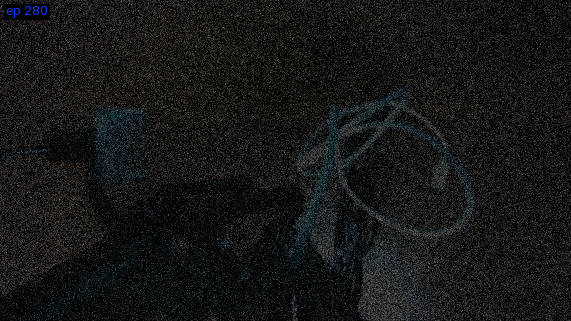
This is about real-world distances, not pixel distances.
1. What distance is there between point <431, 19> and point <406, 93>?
9.1 centimetres
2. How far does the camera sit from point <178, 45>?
47.4 centimetres
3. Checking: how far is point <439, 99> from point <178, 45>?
39.8 centimetres
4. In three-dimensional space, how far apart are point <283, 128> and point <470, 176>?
23.7 centimetres
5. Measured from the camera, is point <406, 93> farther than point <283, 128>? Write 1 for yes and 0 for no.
0
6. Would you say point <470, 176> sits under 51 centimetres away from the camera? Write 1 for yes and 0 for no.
1
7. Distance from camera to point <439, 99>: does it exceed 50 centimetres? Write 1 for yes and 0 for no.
0
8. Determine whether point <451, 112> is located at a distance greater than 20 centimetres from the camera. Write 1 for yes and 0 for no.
1
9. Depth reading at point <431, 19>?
34.2 centimetres
